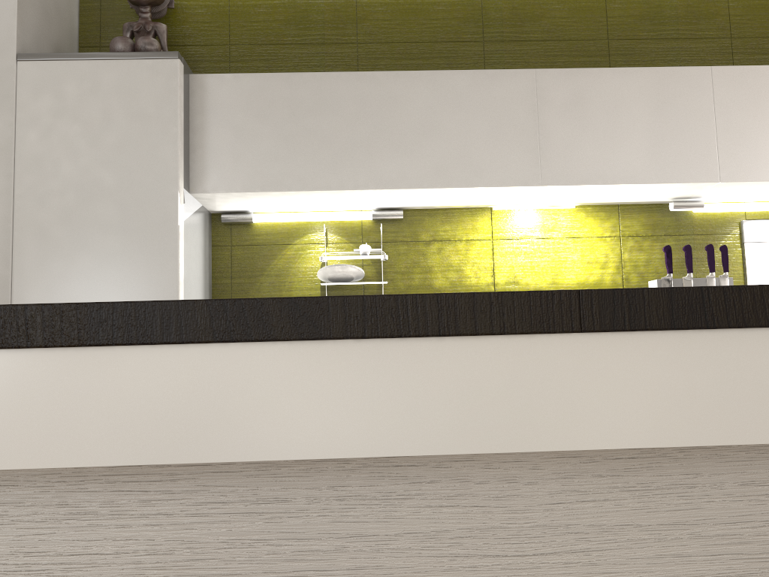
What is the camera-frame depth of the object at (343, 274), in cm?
255.3
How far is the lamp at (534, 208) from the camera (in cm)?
268.9
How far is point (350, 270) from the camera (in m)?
2.54
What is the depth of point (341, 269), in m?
2.53
